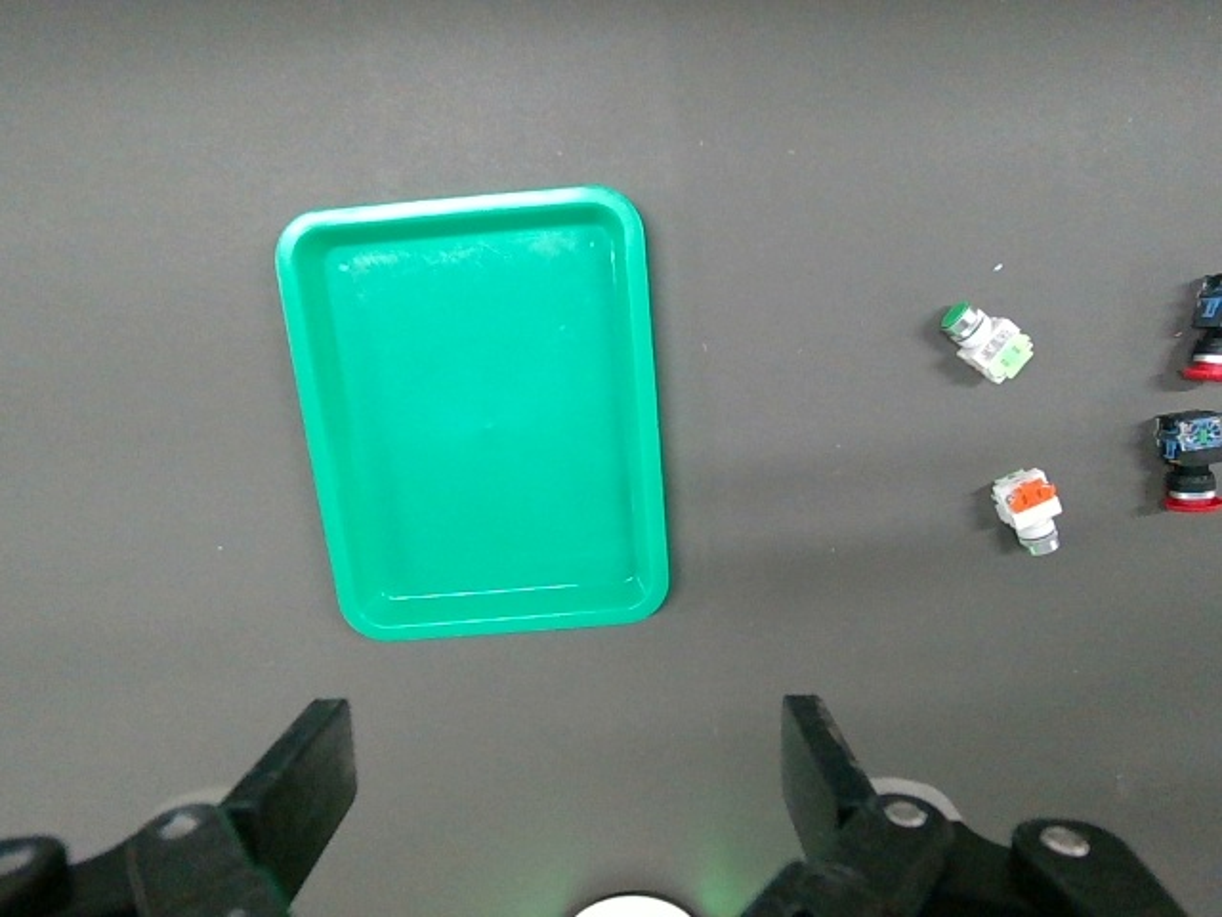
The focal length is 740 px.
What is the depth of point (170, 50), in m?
0.52
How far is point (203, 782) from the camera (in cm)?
66.1
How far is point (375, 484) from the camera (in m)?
0.59
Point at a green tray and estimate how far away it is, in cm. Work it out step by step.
Pixel: (478, 411)
Edges: (456, 199), (495, 633)
Apparent span = √((495 − 456)² + (633 − 199)²) = 436 px
Actual span ≈ 33.0 cm
Depth = focal length × actual span ÷ apparent span = 740 × 33.0 ÷ 436 = 56.0 cm
